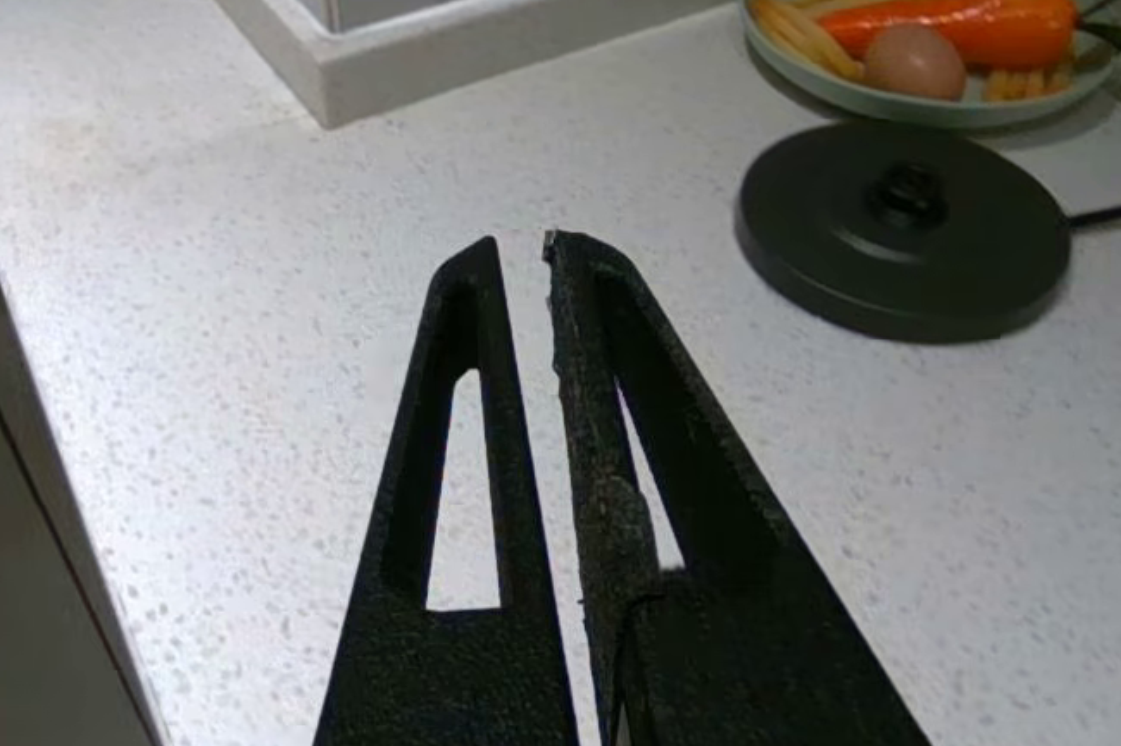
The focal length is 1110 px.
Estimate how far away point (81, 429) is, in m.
0.42
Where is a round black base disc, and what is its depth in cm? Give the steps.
Position in the image: (904, 231)
Edge pixels: (739, 206), (1068, 261)
Size in pixels = √((1068 - 739)² + (261 - 206)²) = 334 px
Physical size ≈ 13.3 cm
Distance from the camera = focal length × physical size / size in pixels = 1110 × 13.3 / 334 = 44.2 cm
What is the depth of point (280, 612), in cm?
36.2
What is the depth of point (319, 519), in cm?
38.9
